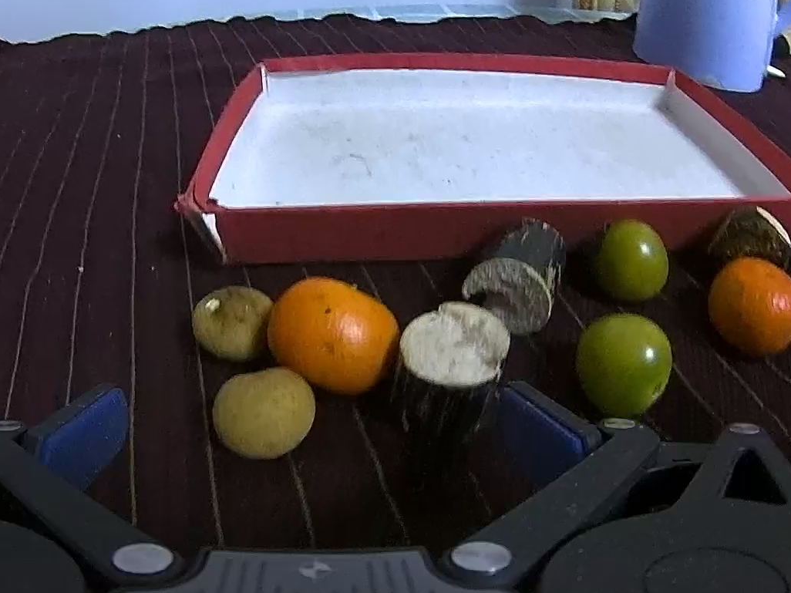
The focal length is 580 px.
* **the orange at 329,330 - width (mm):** 40
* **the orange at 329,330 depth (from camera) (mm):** 168
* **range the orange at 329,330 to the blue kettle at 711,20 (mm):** 492
